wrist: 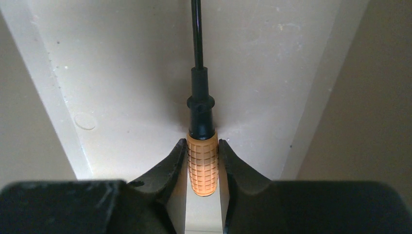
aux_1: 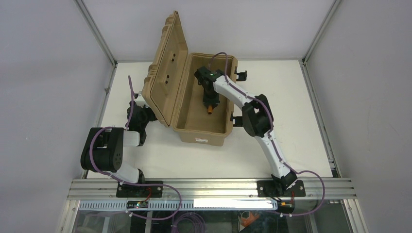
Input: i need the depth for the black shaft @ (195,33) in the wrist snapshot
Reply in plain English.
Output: Estimated at 10.5 cm.
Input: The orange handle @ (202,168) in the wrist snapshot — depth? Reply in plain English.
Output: Roughly 13.6 cm from the viewpoint.
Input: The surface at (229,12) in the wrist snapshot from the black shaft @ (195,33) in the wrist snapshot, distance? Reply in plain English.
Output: approx 2.5 cm
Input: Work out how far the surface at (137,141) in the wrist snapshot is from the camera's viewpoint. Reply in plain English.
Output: The camera is 16.5 cm from the surface at (137,141) in the wrist snapshot.
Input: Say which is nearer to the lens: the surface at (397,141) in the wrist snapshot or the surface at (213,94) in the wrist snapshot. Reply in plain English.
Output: The surface at (397,141) in the wrist snapshot is in front.
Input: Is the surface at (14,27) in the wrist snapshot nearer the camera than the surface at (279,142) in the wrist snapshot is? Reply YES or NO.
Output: YES.
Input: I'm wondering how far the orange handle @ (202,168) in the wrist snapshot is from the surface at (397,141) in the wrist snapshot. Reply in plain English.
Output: Just about 9.9 cm.
